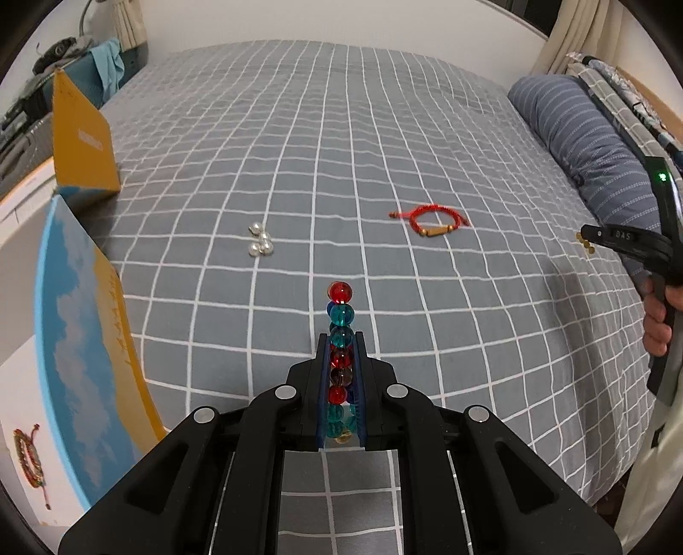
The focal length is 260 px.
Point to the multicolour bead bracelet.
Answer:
[340,325]

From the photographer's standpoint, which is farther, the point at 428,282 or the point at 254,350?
the point at 428,282

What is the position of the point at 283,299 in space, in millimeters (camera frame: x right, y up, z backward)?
(-46, -15, -213)

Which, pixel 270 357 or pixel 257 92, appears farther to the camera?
pixel 257 92

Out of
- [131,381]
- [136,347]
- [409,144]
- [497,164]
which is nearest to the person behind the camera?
[131,381]

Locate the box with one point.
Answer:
[86,342]

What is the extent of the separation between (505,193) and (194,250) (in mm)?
467

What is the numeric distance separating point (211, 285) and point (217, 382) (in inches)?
3.32

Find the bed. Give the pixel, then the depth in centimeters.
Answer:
(384,128), 42.2 centimeters

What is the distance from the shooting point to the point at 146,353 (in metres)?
0.167

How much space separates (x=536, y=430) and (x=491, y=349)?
4.12 inches

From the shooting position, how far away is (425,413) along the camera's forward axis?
0.063 metres

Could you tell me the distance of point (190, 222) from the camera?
243mm

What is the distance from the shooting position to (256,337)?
0.192 m

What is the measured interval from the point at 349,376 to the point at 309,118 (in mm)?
452

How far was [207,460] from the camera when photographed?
4.7 cm

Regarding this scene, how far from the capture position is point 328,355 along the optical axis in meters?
0.101

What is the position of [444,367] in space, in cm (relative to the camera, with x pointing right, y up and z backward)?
(8.6, -7.1, -19.6)

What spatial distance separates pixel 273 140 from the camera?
35.0 centimetres

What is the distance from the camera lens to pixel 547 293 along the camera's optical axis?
257 mm
